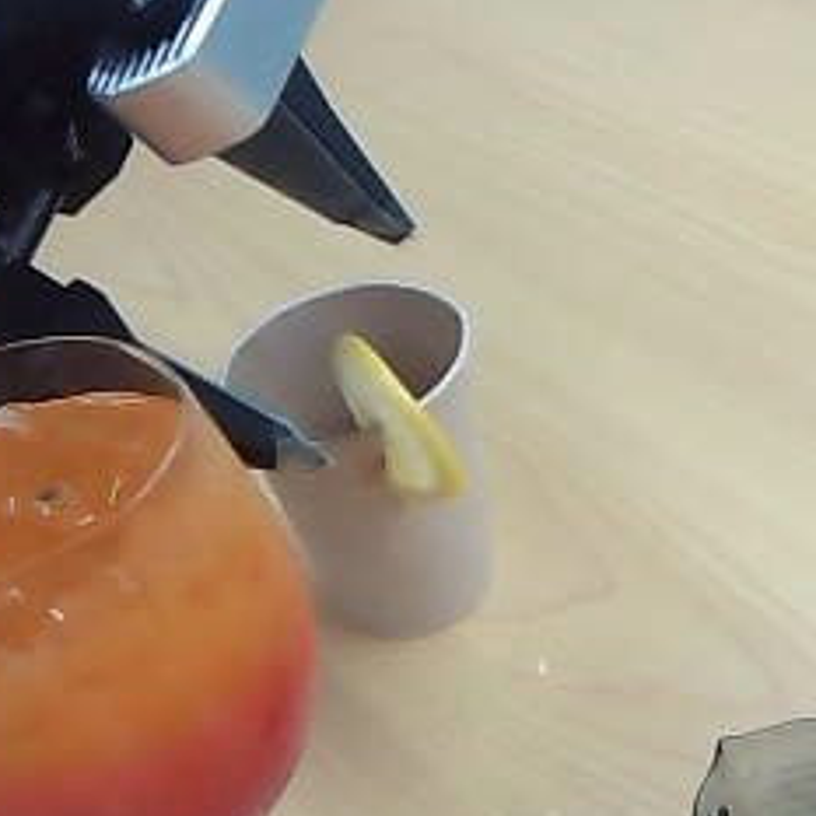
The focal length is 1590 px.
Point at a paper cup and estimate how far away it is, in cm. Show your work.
Position in the image: (386, 569)
Edges: (342, 284), (379, 636)
Apparent size = √((379 − 342)² + (636 − 284)²) = 354 px
Actual size ≈ 11.1 cm
Depth = focal length × actual size / apparent size = 1590 × 11.1 / 354 = 49.9 cm
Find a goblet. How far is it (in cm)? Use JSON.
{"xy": [106, 646], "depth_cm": 26.7}
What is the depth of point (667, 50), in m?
0.773
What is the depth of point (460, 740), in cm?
47.3
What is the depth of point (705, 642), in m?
0.489
